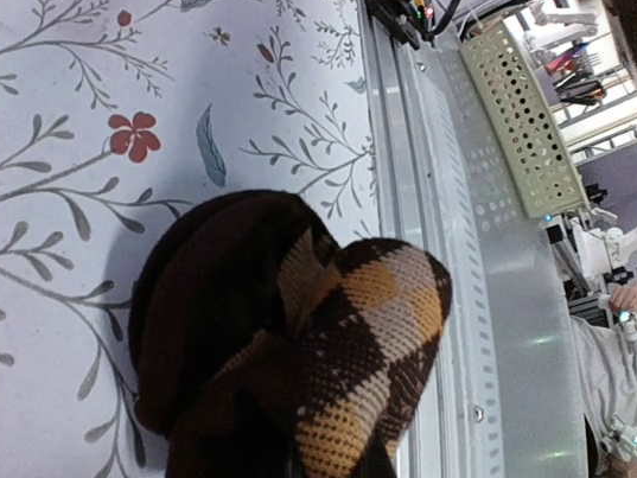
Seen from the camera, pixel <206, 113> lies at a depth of 13 centimetres.
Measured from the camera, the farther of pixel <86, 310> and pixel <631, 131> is pixel <631, 131>.
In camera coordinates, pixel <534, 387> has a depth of 31 centimetres.
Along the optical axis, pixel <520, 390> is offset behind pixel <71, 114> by 18 centimetres.
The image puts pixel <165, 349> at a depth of 8 centimetres.
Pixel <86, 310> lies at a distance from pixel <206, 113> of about 8 centimetres.
